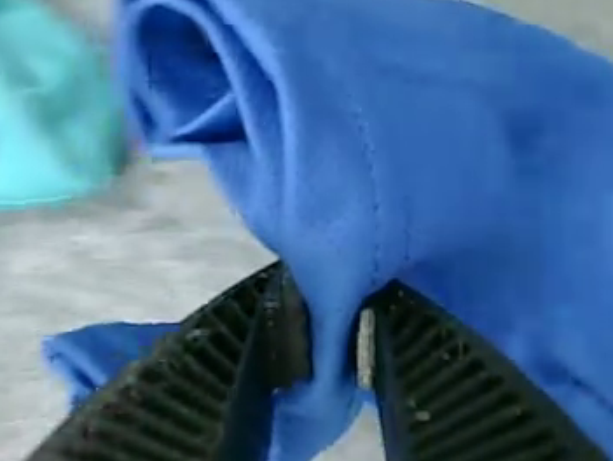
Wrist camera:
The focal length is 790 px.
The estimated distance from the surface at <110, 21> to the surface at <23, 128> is 0.042m.
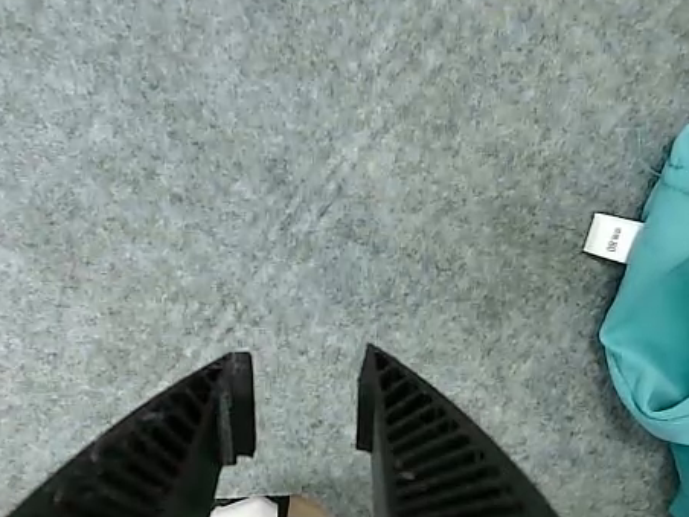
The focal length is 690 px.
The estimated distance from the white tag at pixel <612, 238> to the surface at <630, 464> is 0.089m.
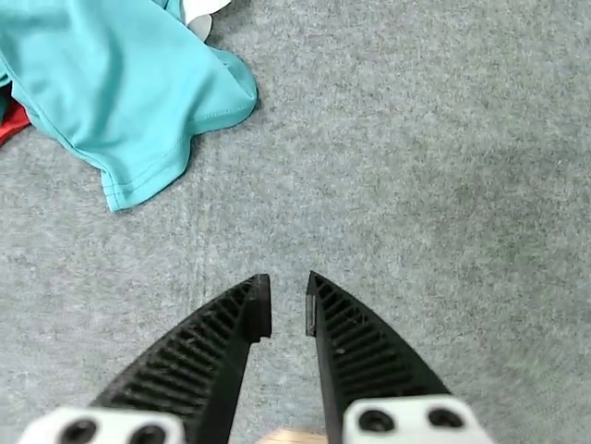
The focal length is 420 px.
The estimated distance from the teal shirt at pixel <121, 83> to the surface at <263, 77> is 0.101m.
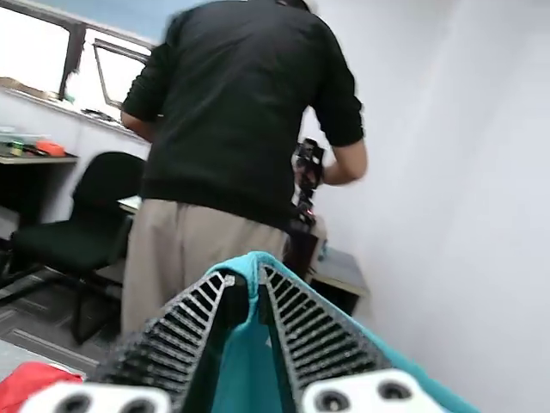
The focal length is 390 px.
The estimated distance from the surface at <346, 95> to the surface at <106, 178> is 1.704m.
